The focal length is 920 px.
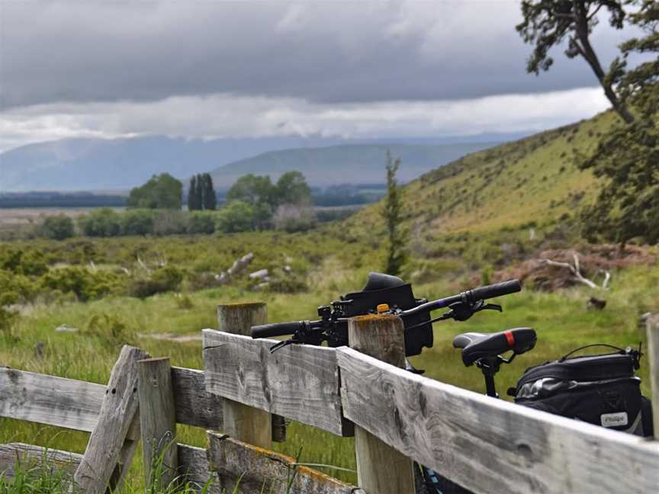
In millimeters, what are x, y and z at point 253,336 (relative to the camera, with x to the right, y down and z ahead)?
(-346, 409, 4180)

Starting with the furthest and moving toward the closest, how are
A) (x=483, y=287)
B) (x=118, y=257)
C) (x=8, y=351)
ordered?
1. (x=118, y=257)
2. (x=8, y=351)
3. (x=483, y=287)

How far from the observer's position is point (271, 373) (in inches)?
162

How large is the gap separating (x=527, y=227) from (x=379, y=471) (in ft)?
218

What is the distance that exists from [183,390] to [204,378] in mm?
265

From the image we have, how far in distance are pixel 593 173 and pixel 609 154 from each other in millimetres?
734

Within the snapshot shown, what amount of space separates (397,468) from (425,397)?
685mm

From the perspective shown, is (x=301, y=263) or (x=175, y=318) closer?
(x=175, y=318)

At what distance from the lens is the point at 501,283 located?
389 centimetres

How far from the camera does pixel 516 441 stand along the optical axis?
2107 mm

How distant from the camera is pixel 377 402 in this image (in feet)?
9.93

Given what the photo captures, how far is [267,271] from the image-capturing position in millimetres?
35906

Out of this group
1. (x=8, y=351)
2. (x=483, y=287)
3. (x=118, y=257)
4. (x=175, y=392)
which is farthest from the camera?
(x=118, y=257)

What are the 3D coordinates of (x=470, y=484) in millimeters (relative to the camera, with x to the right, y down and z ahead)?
(364, 614, 2367)

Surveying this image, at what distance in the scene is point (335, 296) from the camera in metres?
26.1

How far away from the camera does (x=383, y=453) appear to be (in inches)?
128

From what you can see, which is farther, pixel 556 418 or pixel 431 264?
pixel 431 264

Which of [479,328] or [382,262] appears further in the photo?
[382,262]

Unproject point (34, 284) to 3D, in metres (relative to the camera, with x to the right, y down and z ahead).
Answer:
(-8.97, 1.15, 27.89)

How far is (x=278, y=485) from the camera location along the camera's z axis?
4.09 meters

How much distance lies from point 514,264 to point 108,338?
23582 millimetres

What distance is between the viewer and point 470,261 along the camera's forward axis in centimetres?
3981

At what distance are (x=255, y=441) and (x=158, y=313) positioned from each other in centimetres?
1928
